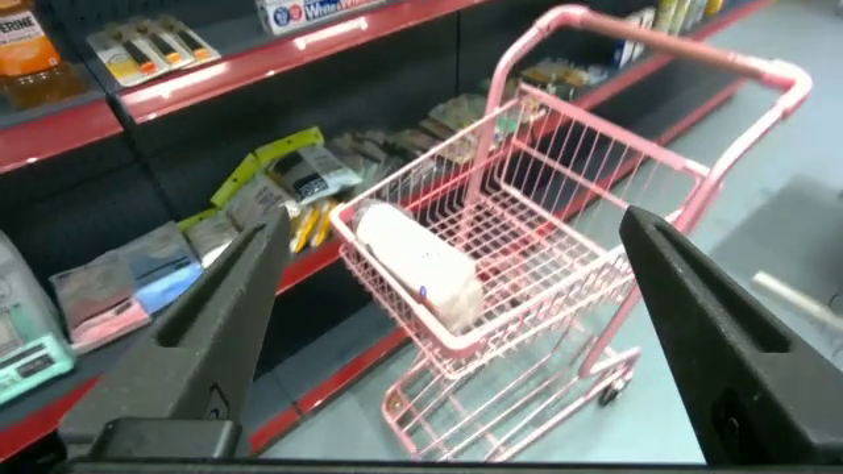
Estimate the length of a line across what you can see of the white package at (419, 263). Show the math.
Real span ≈ 7.8 cm
Opposite edges: (401, 283), (443, 239)
Apparent span = sqrt((443 - 401)^2 + (283 - 239)^2) = 61 px
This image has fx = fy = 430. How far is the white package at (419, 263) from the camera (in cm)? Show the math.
Distance from the camera = focal length * real span / apparent span = 430 * 7.8 / 61 = 55.0 cm
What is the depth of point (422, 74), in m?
1.223
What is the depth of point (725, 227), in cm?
174.1
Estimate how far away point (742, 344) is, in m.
0.079
